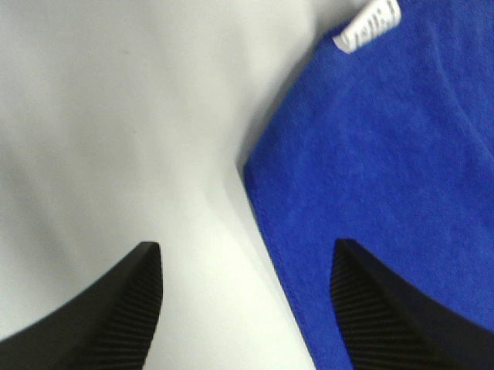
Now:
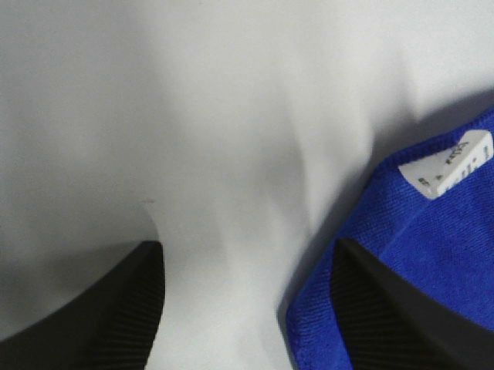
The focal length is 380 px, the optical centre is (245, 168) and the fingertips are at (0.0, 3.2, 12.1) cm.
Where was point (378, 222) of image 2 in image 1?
[316, 86]
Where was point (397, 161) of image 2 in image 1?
[332, 33]
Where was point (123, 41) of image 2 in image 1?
out of view
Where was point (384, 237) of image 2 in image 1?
[321, 97]
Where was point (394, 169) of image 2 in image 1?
[328, 40]
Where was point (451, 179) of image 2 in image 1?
[358, 26]
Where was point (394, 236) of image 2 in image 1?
[331, 100]
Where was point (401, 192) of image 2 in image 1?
[334, 58]
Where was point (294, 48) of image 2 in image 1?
out of view
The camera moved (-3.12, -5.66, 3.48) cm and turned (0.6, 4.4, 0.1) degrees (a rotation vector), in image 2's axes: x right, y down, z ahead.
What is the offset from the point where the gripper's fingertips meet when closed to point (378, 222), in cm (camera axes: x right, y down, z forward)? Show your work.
Match in image 1: (316, 86)
Lens distortion: small
Corrected for the turn = (316, 86) rotated by (-0.6, -4.4, -0.1) degrees = (286, 91)
Disparity in y = 91 - 222 = -131 px
Pixels from centre = 91 - 168 = -77 px
Depth = (focal length × move down - pixels from centre × move ahead) / disparity = (380 × (-5.66) - (-77) × 3.48) / (-131) = (-2150.8 - (-267.96)) / (-131) = -1882.84 / (-131) = 14.4 cm
Right of the camera = (x - centre x) × depth / focal length = (378 - 245) × 14.4 / 380 = 5.0 cm
Down from the camera = (y - centre y) × depth / focal length = (222 - 168) × 14.4 / 380 = 2.0 cm
From the fingertips = (right, down, depth) - fingertips = (5.0, 2.0, 14.4) - (0.0, 3.2, 12.1) = (5.0, -1.2, 2.3) cm
Between the fingers? no
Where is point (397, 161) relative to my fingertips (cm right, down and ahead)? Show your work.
Match in image 1: (332, 33)
Lens distortion: small
Corrected for the turn = (332, 33) rotated by (-0.6, -4.4, -0.1) degrees = (301, 39)
Disparity in y = 39 - 161 = -122 px
Pixels from centre = 39 - 168 = -129 px
Depth = (focal length × move down - pixels from centre × move ahead) / disparity = (380 × (-5.66) - (-129) × 3.48) / (-122) = (-2150.8 - (-448.92)) / (-122) = -1701.88 / (-122) = 13.9 cm
Right of the camera = (x - centre x) × depth / focal length = (397 - 245) × 13.9 / 380 = 5.6 cm
Down from the camera = (y - centre y) × depth / focal length = (161 - 168) × 13.9 / 380 = -0.3 cm
From the fingertips = (right, down, depth) - fingertips = (5.6, -0.3, 13.9) - (0.0, 3.2, 12.1) = (5.6, -3.5, 1.8) cm
Between the fingers? no
